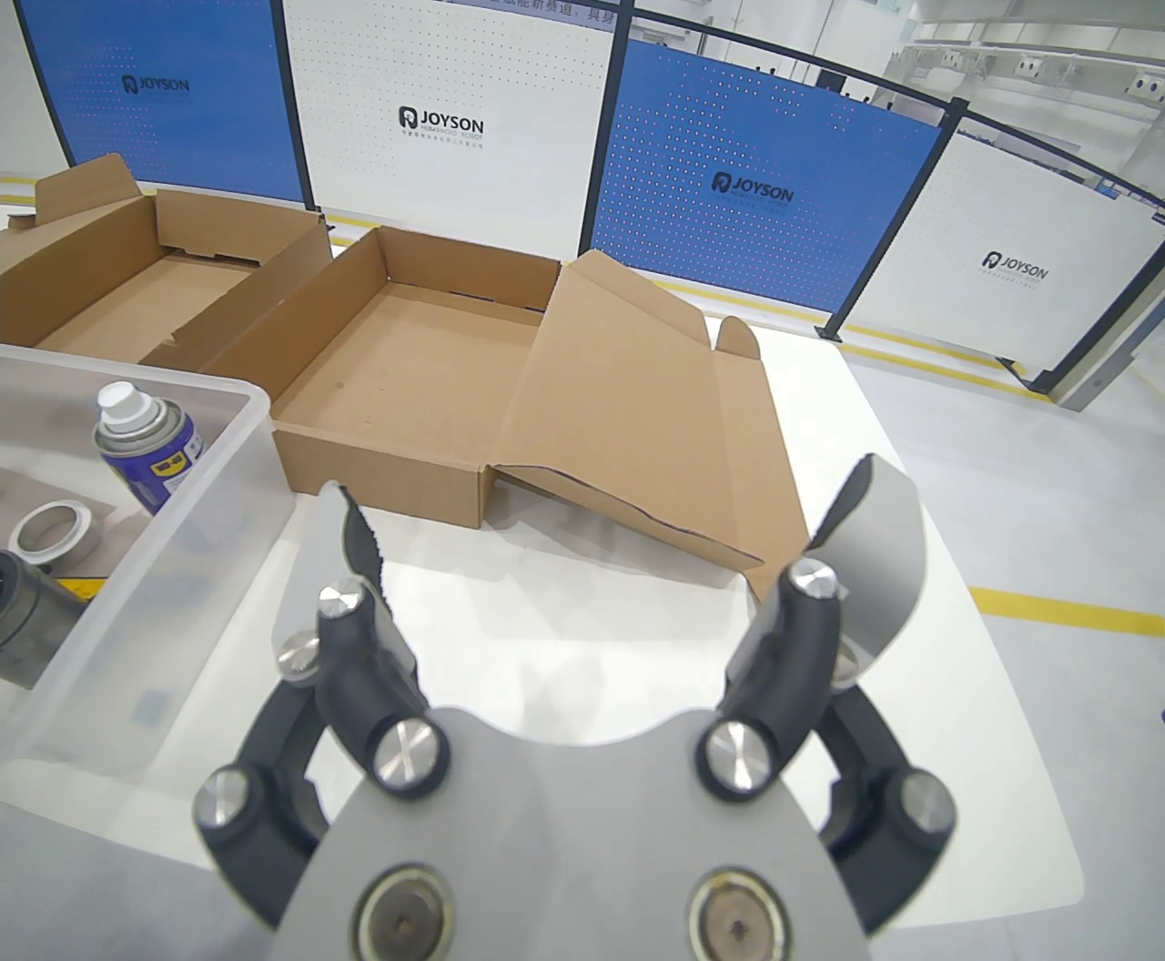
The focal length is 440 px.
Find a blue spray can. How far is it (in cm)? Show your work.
Position in the image: (147, 447)
Edge pixels: (113, 470), (171, 400)
Span in pixels = sqrt((171 - 113)^2 + (470 - 400)^2) = 91 px
True span ≈ 4.5 cm
Depth = focal length * true span / span in pixels = 440 * 4.5 / 91 = 21.8 cm
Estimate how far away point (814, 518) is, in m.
0.378
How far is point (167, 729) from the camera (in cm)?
20.4
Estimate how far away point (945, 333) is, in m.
2.259
